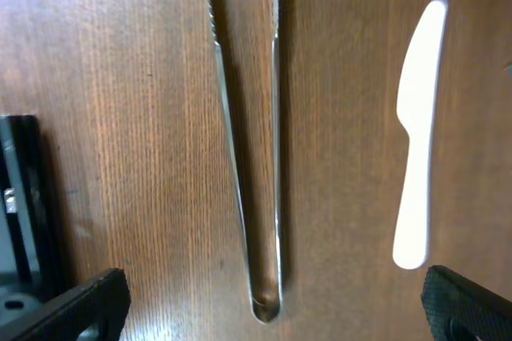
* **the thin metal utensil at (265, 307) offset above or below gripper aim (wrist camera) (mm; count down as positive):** 115
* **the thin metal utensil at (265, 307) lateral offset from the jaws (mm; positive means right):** -9
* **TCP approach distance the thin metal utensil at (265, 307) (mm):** 90
